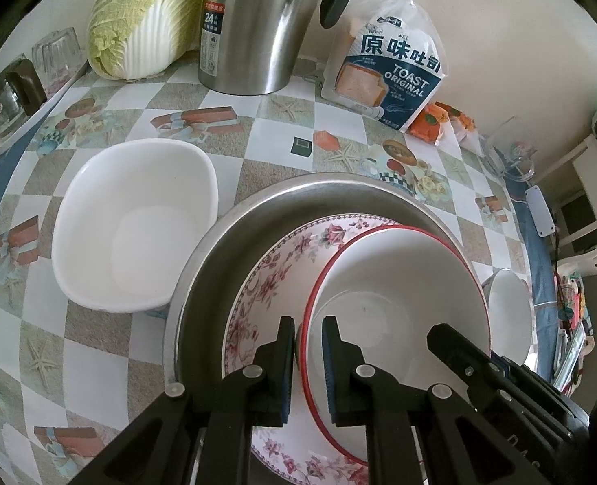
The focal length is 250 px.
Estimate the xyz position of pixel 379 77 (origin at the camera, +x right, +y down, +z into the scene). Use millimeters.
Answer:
(94, -199, 240)

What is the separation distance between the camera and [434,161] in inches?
12.27

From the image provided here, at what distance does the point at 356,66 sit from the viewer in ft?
0.764

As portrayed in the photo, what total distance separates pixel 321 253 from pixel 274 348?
0.076 meters

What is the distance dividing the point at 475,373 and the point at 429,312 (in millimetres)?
58

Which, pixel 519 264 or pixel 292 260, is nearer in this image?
pixel 292 260

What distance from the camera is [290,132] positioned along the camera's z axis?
9.92 inches

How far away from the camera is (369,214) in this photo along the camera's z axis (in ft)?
0.523

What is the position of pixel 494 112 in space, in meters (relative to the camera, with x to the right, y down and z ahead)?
(0.420, -0.296, 0.364)

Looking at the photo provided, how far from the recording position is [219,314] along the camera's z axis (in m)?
0.116

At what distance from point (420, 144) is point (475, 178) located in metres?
0.127

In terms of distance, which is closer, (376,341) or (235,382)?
(235,382)

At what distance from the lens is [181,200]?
0.178 metres

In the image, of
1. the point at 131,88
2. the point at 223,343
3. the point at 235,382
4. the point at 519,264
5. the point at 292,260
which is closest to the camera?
the point at 235,382

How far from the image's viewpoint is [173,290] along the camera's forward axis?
0.359 feet

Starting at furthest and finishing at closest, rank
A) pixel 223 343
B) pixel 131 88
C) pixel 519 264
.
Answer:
pixel 519 264, pixel 131 88, pixel 223 343

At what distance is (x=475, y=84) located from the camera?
0.323m

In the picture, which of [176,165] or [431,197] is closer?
[176,165]

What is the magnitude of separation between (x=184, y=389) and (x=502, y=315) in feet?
1.050

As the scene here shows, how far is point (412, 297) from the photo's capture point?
15.0 centimetres

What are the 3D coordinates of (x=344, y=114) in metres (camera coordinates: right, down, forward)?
(0.058, -0.168, 0.292)

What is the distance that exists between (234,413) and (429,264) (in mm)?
124

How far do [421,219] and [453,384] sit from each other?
122 millimetres
